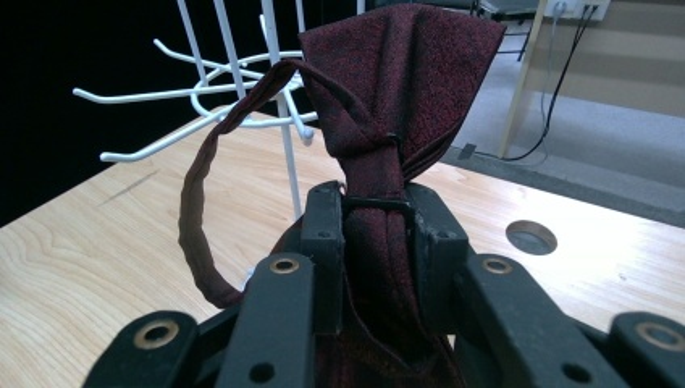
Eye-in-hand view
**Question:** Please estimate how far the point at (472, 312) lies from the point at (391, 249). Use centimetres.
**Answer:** 2.5

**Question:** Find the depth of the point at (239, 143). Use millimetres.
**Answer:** 545

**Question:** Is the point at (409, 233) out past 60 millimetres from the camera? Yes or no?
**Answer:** yes

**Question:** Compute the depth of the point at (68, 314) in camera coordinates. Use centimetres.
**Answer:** 32.6

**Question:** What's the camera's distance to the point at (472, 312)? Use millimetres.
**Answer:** 67

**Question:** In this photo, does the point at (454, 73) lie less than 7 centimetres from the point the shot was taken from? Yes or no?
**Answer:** no

